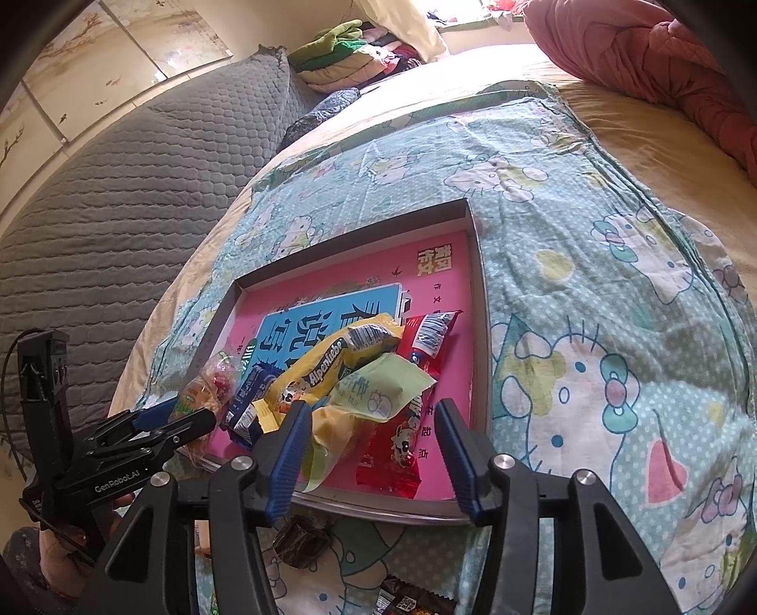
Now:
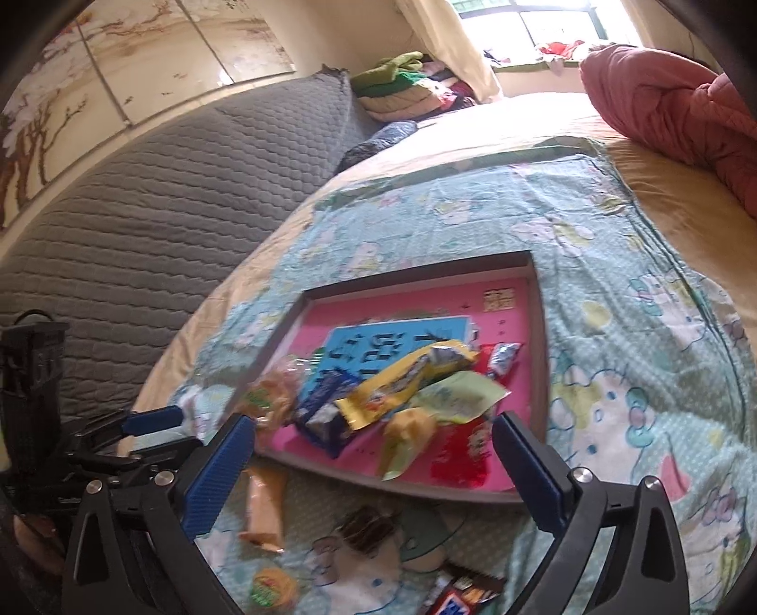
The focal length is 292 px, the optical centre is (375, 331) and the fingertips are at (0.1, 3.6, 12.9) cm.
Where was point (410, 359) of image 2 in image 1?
[325, 345]
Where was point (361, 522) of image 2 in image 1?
[291, 536]
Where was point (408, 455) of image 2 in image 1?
[326, 461]
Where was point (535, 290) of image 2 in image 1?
[474, 244]
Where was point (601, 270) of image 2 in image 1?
[557, 213]
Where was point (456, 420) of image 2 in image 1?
[374, 418]
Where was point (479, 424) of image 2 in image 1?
[403, 422]
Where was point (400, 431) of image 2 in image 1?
[313, 434]
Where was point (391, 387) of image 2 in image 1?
[304, 382]
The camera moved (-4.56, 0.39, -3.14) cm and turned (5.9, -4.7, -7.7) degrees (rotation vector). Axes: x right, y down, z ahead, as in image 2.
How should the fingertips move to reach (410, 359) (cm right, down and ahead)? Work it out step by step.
Same point in image 1: (325, 345)
Lens distortion: small
Without the rotation = (325, 345) rotated by (-5.9, 4.7, 7.7) degrees = (346, 370)
Parallax in x = 346 - 410 = -64 px
Pixels from centre = 346 - 375 = -29 px
Depth = (focal length × move right - pixels from centre × move ahead) / parallax = (292 × (-4.56) - (-29) × (-3.14)) / (-64) = (-1331.52 - 91.06) / (-64) = -1422.58 / (-64) = 22.2 cm
Right of the camera = (x - centre x) × depth / focal length = (410 - 375) × 22.2 / 292 = 2.7 cm
Down from the camera = (y - centre y) × depth / focal length = (359 - 331) × 22.2 / 292 = 2.1 cm
Offset = (right, down, depth) - fingertips = (2.7, 2.1, 22.2) - (0.1, 3.6, 12.9) = (2.6, -1.5, 9.3) cm
Between the fingers? no
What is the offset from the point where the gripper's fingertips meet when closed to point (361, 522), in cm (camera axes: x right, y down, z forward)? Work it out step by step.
Same point in image 1: (291, 536)
Lens distortion: too large to triangulate
Depth ≈ 15.5 cm
Right of the camera ≈ -0.9 cm
Down from the camera ≈ 12.1 cm
Offset = (right, down, depth) - fingertips = (-0.9, 12.1, 15.5) - (0.1, 3.6, 12.9) = (-1.0, 8.5, 2.6) cm
Between the fingers? no
